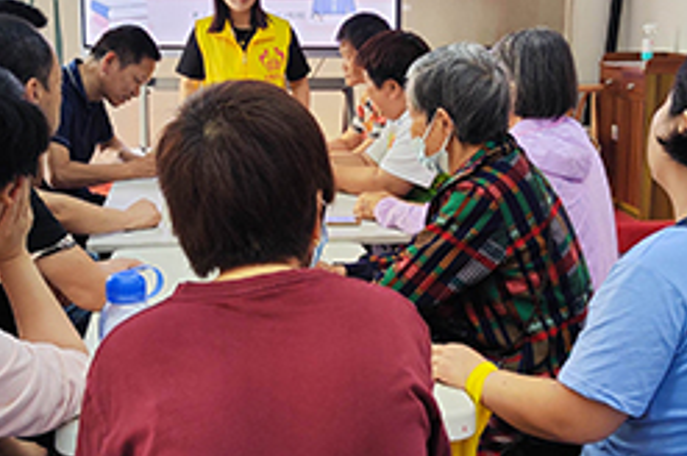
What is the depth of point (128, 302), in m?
1.857
